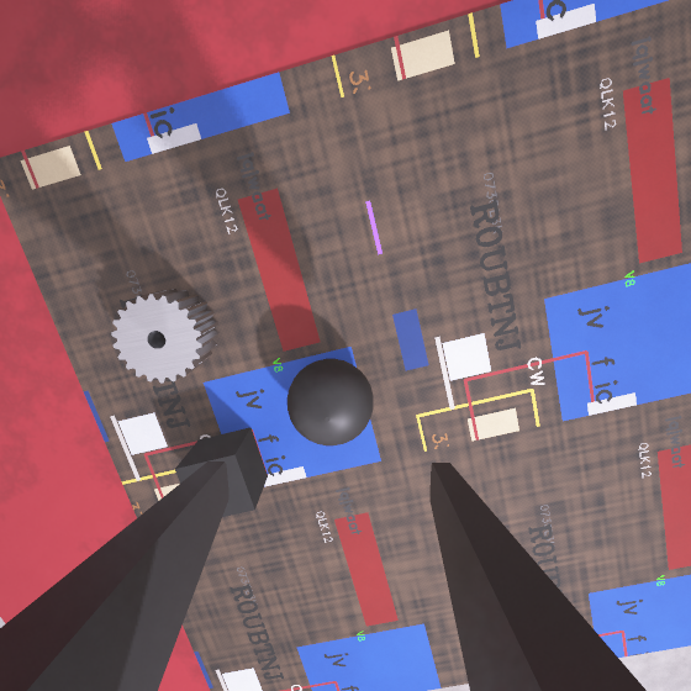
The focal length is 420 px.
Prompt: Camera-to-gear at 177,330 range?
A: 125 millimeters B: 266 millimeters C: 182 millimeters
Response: C

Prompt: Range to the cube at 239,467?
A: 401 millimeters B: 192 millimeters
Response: B

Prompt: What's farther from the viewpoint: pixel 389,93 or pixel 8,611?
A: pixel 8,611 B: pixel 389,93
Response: A

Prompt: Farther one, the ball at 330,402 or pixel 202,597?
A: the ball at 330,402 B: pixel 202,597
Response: B

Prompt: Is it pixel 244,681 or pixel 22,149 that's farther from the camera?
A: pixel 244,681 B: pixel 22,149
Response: A

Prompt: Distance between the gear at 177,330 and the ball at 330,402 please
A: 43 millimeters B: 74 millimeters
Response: B

